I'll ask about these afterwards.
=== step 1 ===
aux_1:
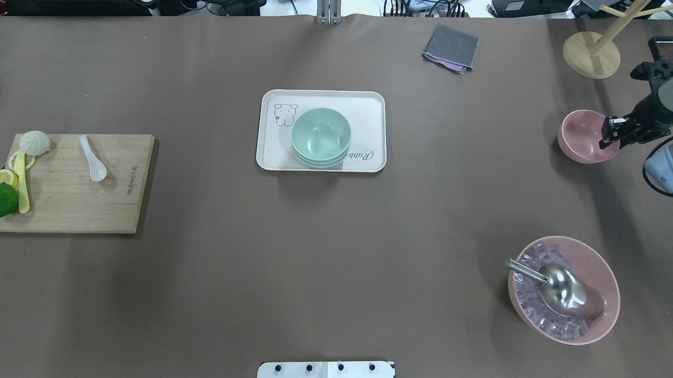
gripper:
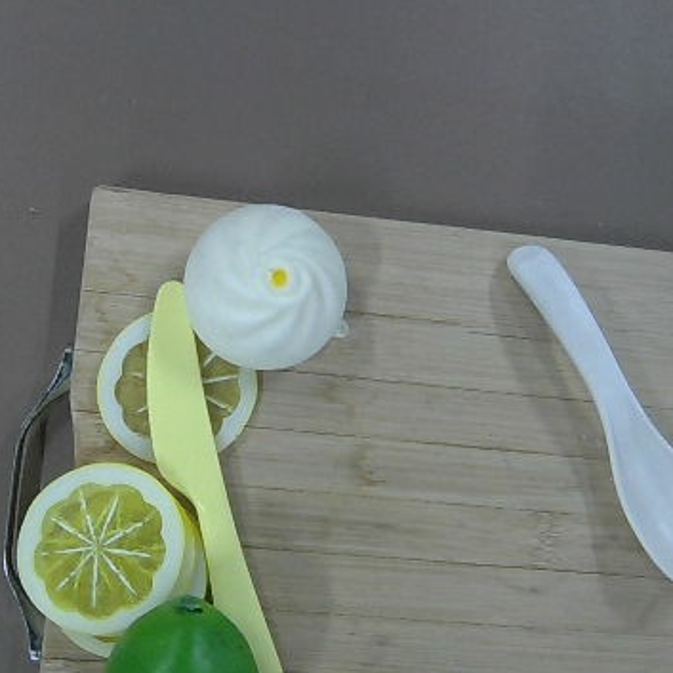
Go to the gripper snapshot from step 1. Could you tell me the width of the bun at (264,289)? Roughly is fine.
6 cm.
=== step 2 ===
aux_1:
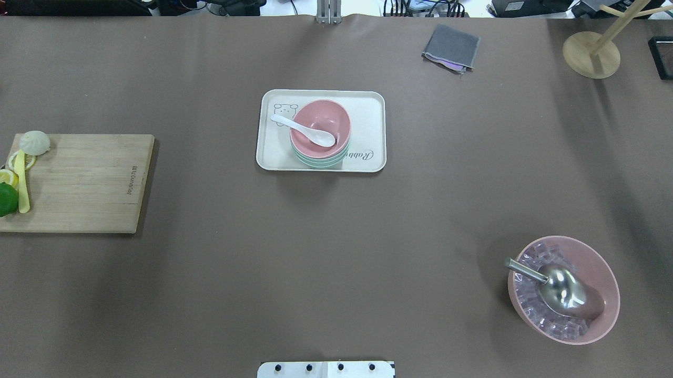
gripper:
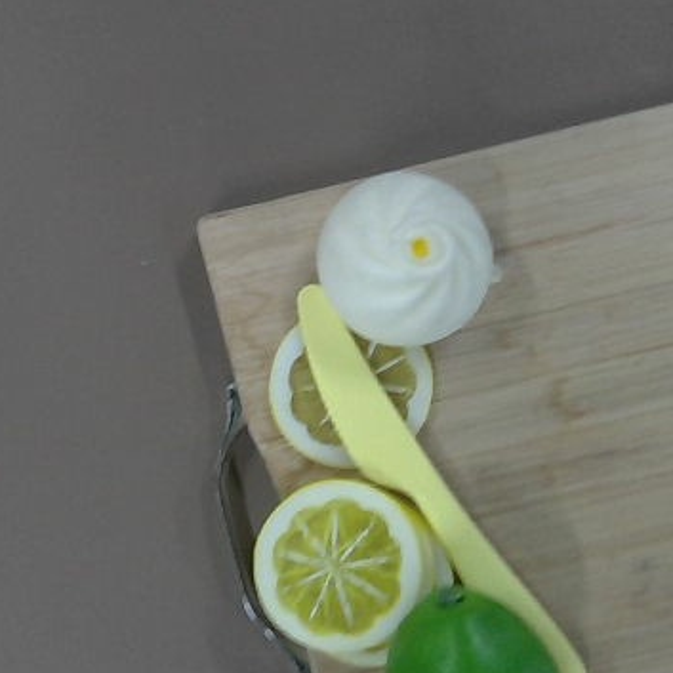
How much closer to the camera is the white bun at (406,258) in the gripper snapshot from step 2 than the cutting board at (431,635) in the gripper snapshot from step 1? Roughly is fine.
6 cm.
